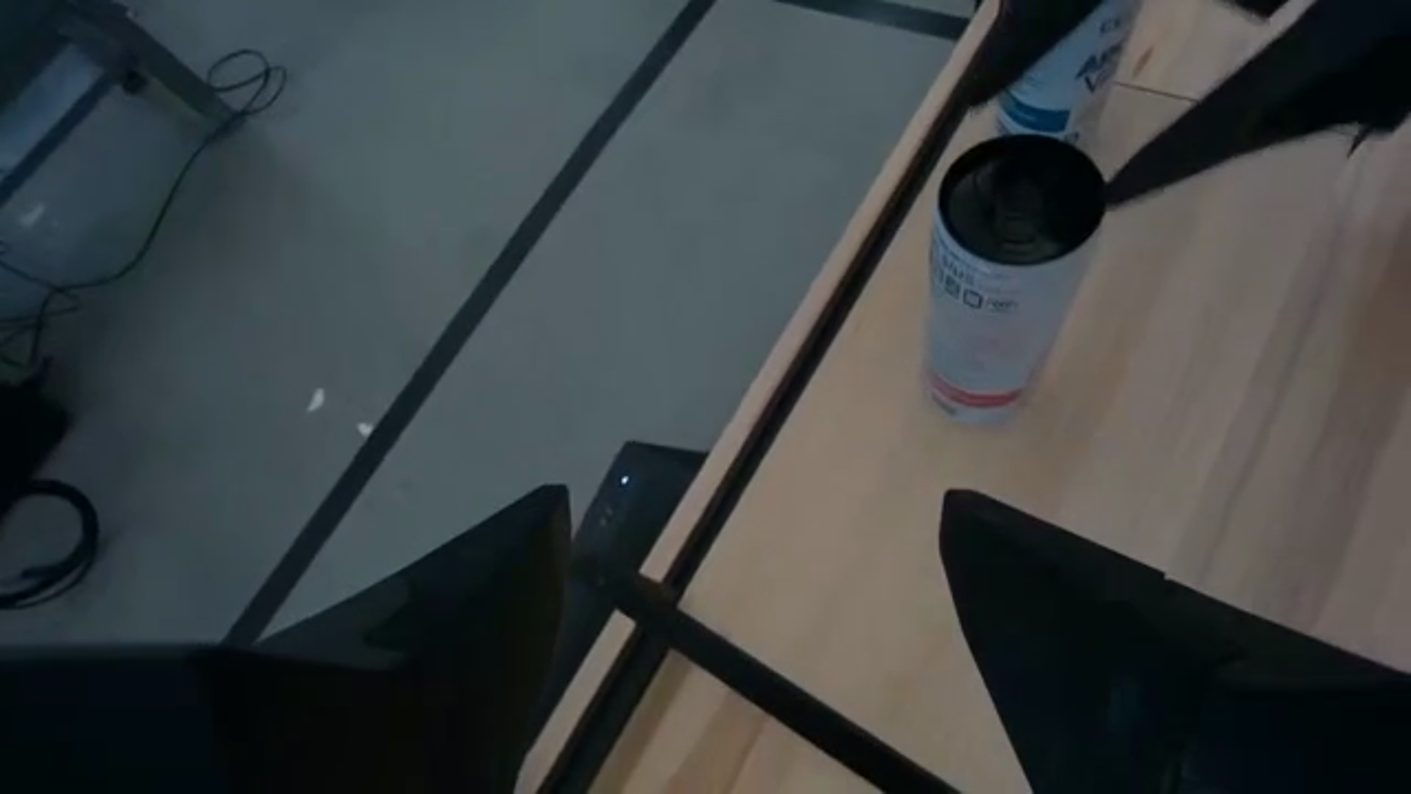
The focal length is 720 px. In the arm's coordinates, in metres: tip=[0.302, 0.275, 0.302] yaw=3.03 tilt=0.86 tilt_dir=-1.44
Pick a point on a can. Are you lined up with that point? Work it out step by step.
Can: pixel (1021, 208)
Spot straight below the gripper: (888, 694)
Offset right in the image: about 0.070 m
Offset up in the image: about 0.138 m
Image right, in the arm's axes = (cos(yaw), sin(yaw)) = (cos(3.03), sin(3.03)) = (-0.994, 0.111)
Image up, in the arm's axes = (-sin(yaw), cos(yaw)) = (-0.111, -0.994)
Move = offset right * image right + offset up * image up = 0.070 * (-0.994, 0.111) + 0.138 * (-0.111, -0.994) = (-0.085, -0.129) m
Goal = tip + move = (0.302, 0.275) + (-0.085, -0.129) = (0.217, 0.146) m
Distance to move = sqrt((-0.085)^2 + (-0.129)^2) = 0.154 m
Lined up (within 0.02 m)? 0.154 >= 0.02, so no
